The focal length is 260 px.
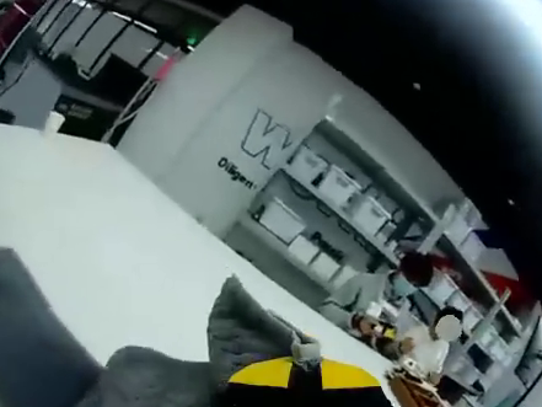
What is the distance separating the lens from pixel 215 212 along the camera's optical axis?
2.750 metres

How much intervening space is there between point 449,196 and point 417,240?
777 millimetres

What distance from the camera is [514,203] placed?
200.4 centimetres

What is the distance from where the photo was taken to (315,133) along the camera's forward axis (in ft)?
8.696

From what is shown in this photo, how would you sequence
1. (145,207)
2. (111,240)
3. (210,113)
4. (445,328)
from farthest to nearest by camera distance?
(210,113), (445,328), (145,207), (111,240)

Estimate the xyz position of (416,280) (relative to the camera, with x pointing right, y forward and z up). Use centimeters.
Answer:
(79.1, 121.5, -40.8)

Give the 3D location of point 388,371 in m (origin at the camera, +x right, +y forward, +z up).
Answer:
(0.535, 0.919, -0.765)

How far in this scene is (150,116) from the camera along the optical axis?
2.511m

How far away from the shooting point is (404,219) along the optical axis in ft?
8.865

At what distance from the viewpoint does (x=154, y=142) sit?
8.449ft

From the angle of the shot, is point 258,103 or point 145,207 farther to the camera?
point 258,103

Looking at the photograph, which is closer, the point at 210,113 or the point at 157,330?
the point at 157,330

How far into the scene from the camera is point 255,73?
259.9cm

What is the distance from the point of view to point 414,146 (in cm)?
271.2

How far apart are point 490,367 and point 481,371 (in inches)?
8.97

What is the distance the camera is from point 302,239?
2308 mm

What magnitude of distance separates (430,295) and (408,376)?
1.610 m

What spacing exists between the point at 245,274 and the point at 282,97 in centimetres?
224.8

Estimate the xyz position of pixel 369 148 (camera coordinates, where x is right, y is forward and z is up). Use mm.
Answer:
(837, 2112, 499)

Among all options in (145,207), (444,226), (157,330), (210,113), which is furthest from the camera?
(210,113)

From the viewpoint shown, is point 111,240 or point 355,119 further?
point 355,119

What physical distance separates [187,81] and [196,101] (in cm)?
25.8

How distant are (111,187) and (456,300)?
3.129 m
